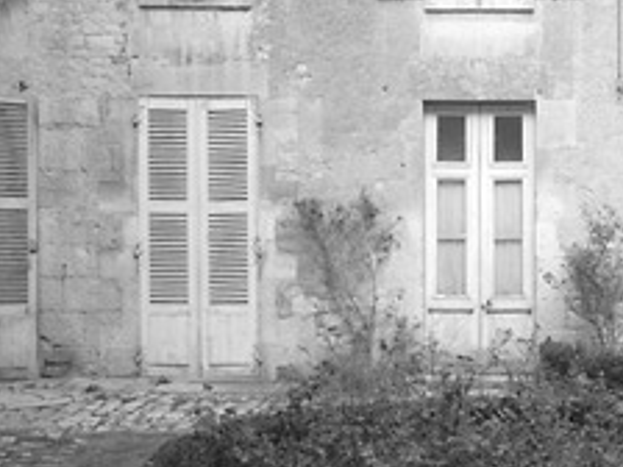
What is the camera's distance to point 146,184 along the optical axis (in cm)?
1042

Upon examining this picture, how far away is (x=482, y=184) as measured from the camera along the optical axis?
32.8 feet

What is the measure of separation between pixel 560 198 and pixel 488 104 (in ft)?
3.50

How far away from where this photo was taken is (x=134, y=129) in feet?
34.2

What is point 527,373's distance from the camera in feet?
31.1

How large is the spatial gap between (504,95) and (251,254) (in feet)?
8.64

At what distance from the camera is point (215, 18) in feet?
33.6

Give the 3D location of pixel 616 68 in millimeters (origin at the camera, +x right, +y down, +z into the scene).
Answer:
(2681, -1456, 9661)

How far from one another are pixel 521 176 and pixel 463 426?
4512 mm

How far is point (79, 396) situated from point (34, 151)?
2.22 meters

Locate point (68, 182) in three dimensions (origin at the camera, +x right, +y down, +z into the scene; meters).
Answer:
(-2.09, -0.48, 10.53)

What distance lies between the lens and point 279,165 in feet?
33.5

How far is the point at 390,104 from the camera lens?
10.0 m

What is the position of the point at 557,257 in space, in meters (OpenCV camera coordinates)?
(2.16, 0.22, 9.84)

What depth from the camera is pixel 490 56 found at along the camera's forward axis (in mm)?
9837

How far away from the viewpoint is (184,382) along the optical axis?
34.0 ft

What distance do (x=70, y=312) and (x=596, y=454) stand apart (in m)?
6.29

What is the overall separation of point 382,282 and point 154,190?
7.15 ft
